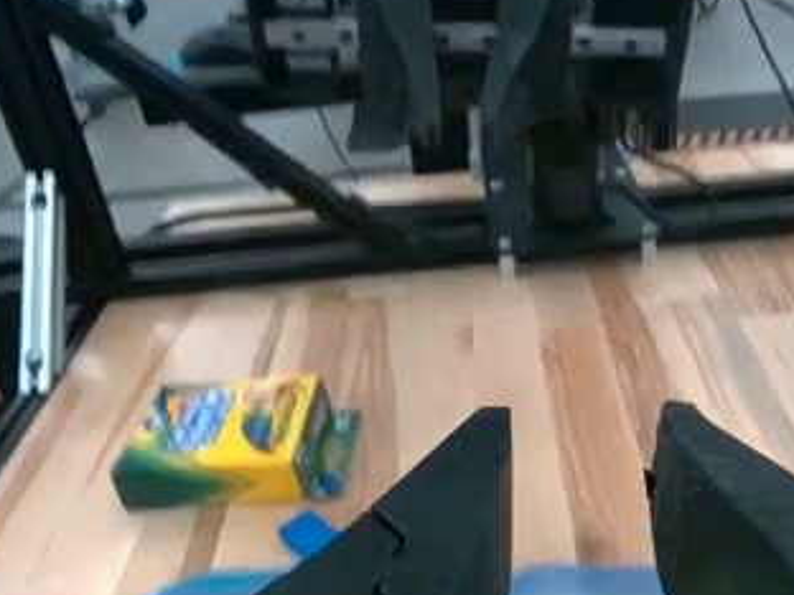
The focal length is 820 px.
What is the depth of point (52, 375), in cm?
55.0
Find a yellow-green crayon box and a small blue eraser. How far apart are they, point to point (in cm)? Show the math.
Yellow-green crayon box: pixel (248, 441), depth ≈ 43.5 cm
Small blue eraser: pixel (304, 530), depth ≈ 41.6 cm
Gap across the image ≈ 5.4 cm
Depth gap = 43.5 − 41.6 = 1.9 cm
Distance = √(gap across the image² + depth gap²) = √(5.4² + 1.9²) = 5.7 cm
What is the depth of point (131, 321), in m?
0.611
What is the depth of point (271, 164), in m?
0.603
